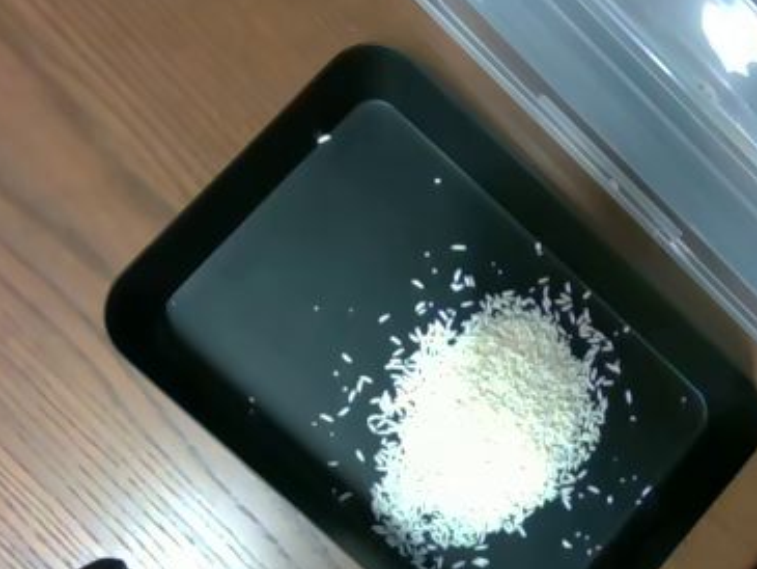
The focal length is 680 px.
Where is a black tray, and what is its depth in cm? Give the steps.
Location: (258, 291)
Endpoints: (225, 170), (663, 561)
Size in the image = √((663 - 225)² + (561 - 170)²) = 587 px
Physical size ≈ 29.5 cm
Depth = focal length × physical size / size in the image = 680 × 29.5 / 587 = 34.2 cm
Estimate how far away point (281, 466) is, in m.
0.336
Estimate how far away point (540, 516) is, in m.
0.349
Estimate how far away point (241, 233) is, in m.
0.340
